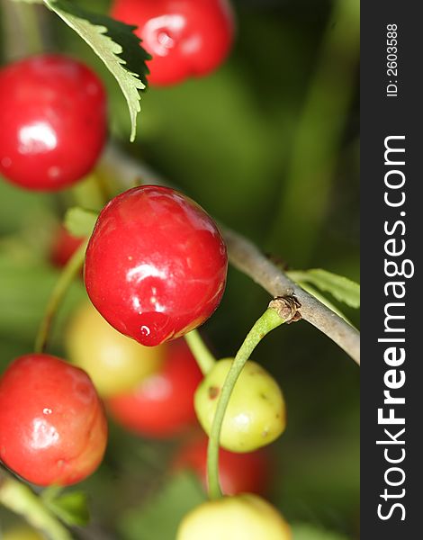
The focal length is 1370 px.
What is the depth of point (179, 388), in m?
0.161
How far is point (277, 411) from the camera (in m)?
0.121
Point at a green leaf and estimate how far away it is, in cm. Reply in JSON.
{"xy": [330, 284], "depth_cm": 12.4}
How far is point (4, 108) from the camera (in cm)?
13.8
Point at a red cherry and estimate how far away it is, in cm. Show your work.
Position in the image: (155, 265)
Opposite edges: (149, 185), (160, 342)
Size in pixels = sqrt((160 - 149)^2 + (342 - 185)^2) = 157 px
Real size: about 1.3 cm
Depth = focal length * real size / size in pixels = 1370 * 1.3 / 157 = 11.3 cm
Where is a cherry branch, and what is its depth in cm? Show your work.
Position in the image: (252, 263)
Opposite edges: (108, 149), (358, 346)
Size in pixels = sqrt((358 - 108)^2 + (346 - 149)^2) = 318 px
Real size: about 2.7 cm
Depth = focal length * real size / size in pixels = 1370 * 2.7 / 318 = 11.6 cm
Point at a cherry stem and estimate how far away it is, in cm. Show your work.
Position in the image: (241, 358)
Opposite edges: (209, 495), (275, 299)
Size in pixels = sqrt((275 - 209)^2 + (495 - 299)^2) = 207 px
Real size: about 1.7 cm
Depth = focal length * real size / size in pixels = 1370 * 1.7 / 207 = 11.3 cm
